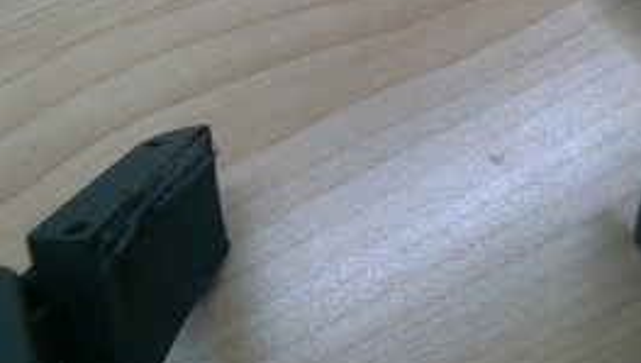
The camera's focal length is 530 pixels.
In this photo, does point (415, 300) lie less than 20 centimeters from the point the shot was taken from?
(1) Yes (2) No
(1) Yes
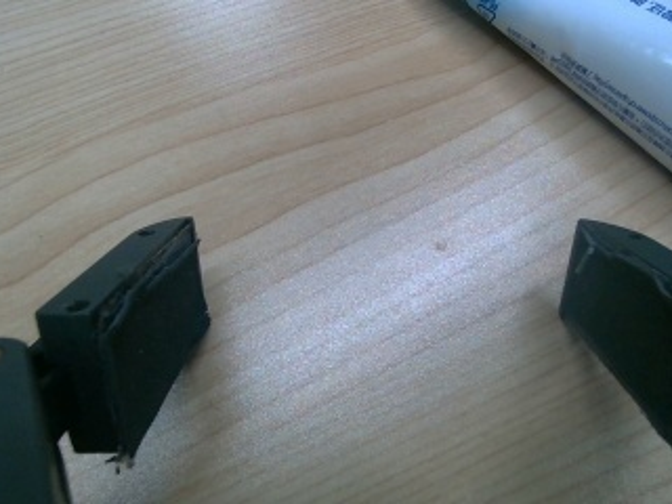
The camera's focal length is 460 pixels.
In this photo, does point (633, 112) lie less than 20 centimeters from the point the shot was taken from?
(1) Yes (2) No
(1) Yes
